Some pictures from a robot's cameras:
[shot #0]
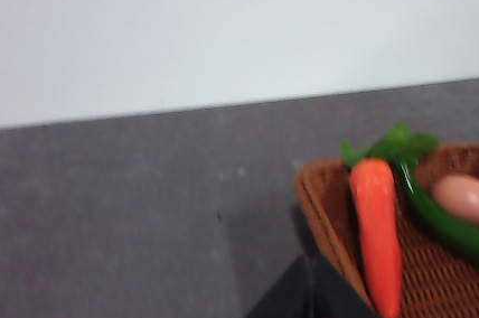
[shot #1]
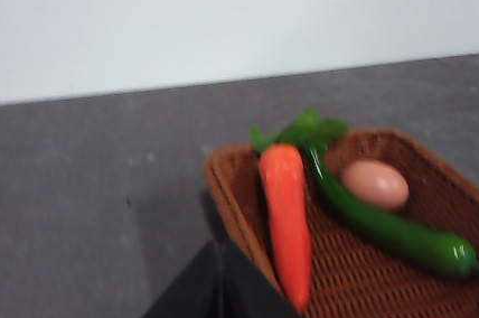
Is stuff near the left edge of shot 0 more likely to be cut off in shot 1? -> yes
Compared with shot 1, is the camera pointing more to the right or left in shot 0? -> left
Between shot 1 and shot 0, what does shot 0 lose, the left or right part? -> right
